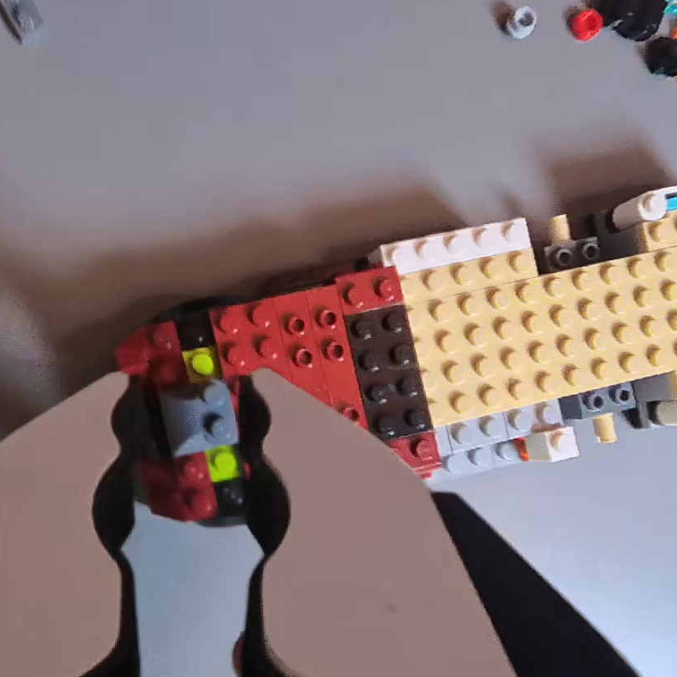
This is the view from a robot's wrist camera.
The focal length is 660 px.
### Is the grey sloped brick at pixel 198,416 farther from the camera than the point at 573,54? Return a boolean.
False

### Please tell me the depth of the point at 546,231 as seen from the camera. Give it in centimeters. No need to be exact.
22 centimeters.

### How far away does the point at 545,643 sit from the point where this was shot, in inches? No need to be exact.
3 inches.

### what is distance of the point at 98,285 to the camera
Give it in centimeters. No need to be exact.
17 centimeters.

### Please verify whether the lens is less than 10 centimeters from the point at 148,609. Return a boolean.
False

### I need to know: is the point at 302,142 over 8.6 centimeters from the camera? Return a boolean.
True

